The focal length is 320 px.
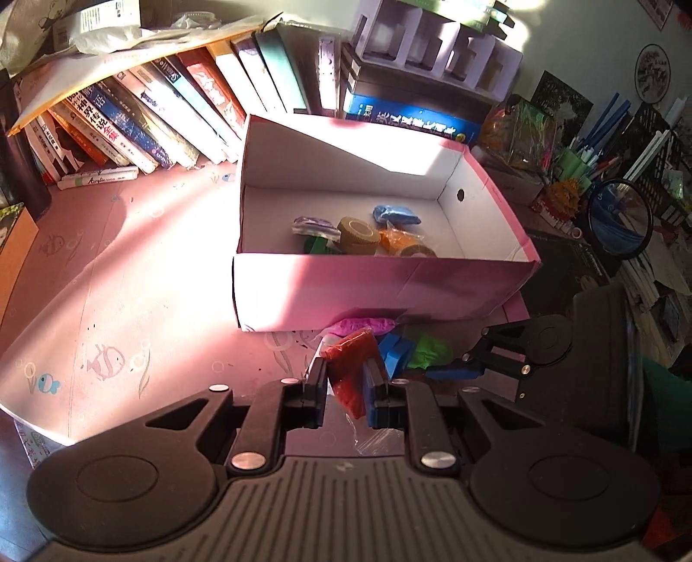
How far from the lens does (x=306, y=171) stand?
384mm

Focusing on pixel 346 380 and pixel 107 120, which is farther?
pixel 107 120

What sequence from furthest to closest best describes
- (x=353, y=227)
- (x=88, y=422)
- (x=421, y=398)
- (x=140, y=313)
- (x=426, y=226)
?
(x=426, y=226)
(x=353, y=227)
(x=140, y=313)
(x=88, y=422)
(x=421, y=398)

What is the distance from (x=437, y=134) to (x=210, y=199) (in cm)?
33.6

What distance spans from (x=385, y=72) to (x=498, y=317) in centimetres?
34.8

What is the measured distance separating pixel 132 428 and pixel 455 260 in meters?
0.23

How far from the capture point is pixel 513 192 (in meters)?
0.52

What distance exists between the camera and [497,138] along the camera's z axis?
467 millimetres

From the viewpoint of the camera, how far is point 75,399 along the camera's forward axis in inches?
7.88

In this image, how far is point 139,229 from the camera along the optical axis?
0.32 m

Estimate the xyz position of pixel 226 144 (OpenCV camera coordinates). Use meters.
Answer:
(-0.158, -0.194, 0.387)

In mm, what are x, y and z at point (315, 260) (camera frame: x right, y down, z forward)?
(-18, -18, 212)

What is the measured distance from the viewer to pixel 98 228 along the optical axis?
0.30 metres

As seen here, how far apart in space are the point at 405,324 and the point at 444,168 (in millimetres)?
233

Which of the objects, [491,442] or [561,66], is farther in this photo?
[561,66]

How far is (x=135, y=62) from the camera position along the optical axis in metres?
0.21

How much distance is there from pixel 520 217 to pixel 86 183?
2.334 feet

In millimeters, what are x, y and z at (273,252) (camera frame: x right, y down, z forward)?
(-75, -38, 338)

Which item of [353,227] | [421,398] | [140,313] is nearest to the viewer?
[421,398]

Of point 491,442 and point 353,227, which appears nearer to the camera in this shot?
point 491,442

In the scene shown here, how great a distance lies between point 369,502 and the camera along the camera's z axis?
0.05m

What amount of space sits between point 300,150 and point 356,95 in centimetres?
11.2

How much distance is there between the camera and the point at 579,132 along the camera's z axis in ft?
1.91
